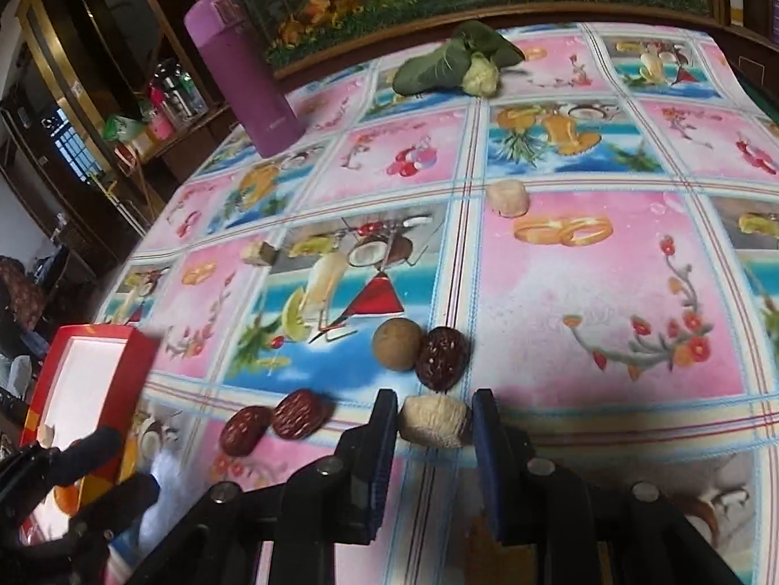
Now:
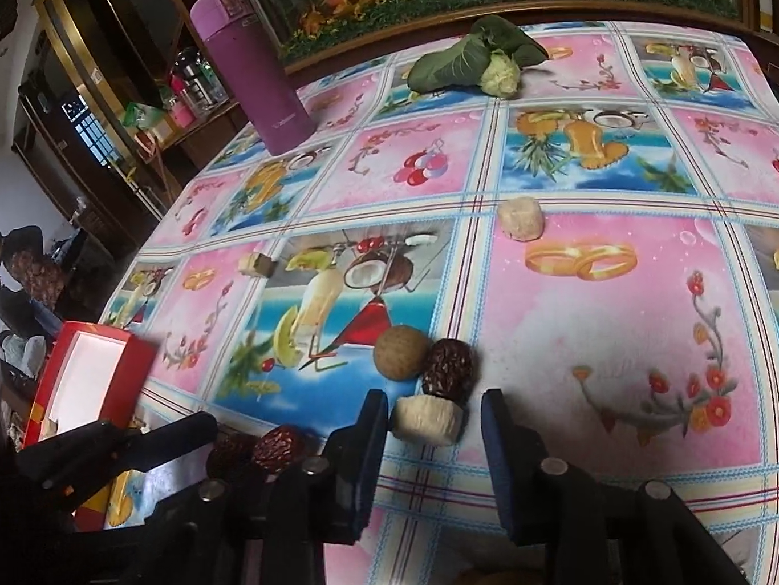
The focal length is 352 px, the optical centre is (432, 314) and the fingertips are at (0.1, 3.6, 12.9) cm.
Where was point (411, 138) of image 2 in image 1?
[399, 136]
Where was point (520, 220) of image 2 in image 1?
[508, 198]
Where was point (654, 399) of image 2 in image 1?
[639, 341]
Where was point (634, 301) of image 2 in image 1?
[613, 261]
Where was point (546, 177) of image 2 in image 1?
[527, 163]
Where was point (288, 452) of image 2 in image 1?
[307, 412]
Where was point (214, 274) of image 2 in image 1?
[214, 267]
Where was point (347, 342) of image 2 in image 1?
[355, 313]
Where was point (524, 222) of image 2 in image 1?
[511, 199]
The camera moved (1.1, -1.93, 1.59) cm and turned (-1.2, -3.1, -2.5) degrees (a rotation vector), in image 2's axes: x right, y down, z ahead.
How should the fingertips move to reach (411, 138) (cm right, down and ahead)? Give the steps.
In image 1: (399, 136)
Lens distortion: significant, but it mostly cancels in the depth
Without the rotation = (399, 136) rotated by (1.2, 3.1, 2.5) degrees = (426, 126)
Parallax in x = 426 - 411 = 15 px
Pixels from centre = 426 - 432 = -6 px
Depth = (focal length * move right - pixels from centre * move ahead) / parallax = (352 * 1.1 - (-6) * 1.59) / 15 = (387.2 - (-9.54)) / 15 = 396.74 / 15 = 26.4 cm
Right of the camera: about -1.7 cm
Down from the camera: about -14.4 cm
Offset = (right, down, depth) - fingertips = (-1.7, -14.4, 26.4) - (0.1, 3.6, 12.9) = (-1.8, -18.0, 13.5) cm
Between the fingers? no
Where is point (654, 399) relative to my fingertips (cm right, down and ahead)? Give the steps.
In image 1: (639, 341)
Lens distortion: too large to triangulate
Depth by eye: about 11.0 cm
Right of the camera: about 8.4 cm
Down from the camera: about 3.2 cm
Offset = (right, down, depth) - fingertips = (8.4, 3.2, 11.0) - (0.1, 3.6, 12.9) = (8.3, -0.4, -1.9) cm
Between the fingers? no
